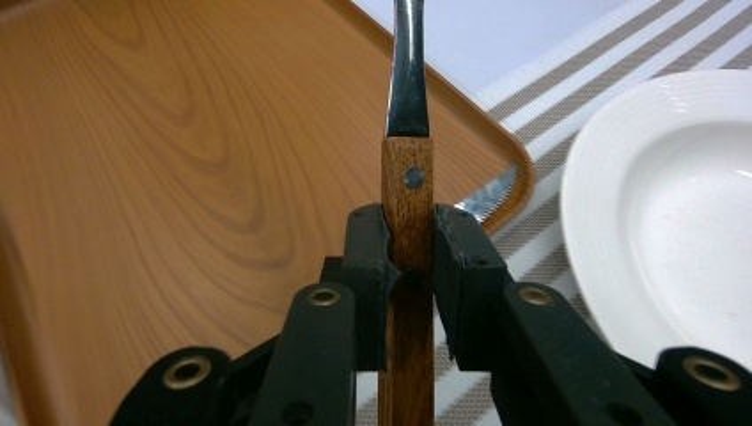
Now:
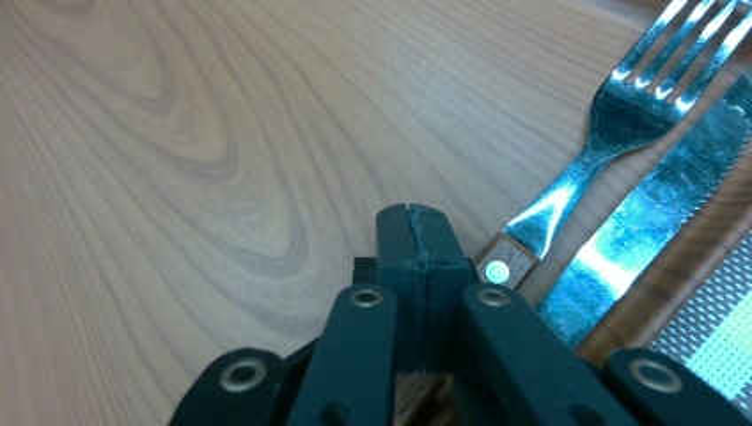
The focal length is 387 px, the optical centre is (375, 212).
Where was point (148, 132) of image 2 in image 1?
[171, 136]
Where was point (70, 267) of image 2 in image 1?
[103, 212]
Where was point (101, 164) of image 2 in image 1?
[135, 151]
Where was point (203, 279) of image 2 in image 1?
[195, 231]
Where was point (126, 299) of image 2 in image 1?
[141, 236]
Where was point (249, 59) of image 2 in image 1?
[248, 104]
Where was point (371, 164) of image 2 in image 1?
[311, 181]
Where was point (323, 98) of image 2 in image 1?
[290, 138]
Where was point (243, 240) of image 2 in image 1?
[225, 212]
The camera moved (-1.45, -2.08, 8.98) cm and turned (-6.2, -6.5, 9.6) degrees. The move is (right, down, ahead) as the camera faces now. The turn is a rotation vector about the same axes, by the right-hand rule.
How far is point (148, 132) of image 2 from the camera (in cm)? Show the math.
Same point in image 1: (171, 136)
Lens distortion: small
Corrected for the turn = (171, 136) rotated by (6.2, 6.5, -9.6) degrees = (208, 128)
Parallax in x = 208 - 148 = 60 px
Pixels from centre = 208 - 375 = -167 px
Depth = (focal length * move right - pixels from centre * move ahead) / parallax = (387 * (-1.45) - (-167) * 8.98) / 60 = (-561.15 - (-1499.66)) / 60 = 938.51 / 60 = 15.6 cm
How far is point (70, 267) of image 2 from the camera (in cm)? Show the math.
Same point in image 1: (103, 212)
Lens distortion: small
Corrected for the turn = (103, 212) rotated by (6.2, 6.5, -9.6) degrees = (164, 210)
Parallax in x = 164 - 70 = 94 px
Pixels from centre = 164 - 375 = -211 px
Depth = (focal length * move right - pixels from centre * move ahead) / parallax = (387 * (-1.45) - (-211) * 8.98) / 94 = (-561.15 - (-1894.78)) / 94 = 1333.63 / 94 = 14.2 cm
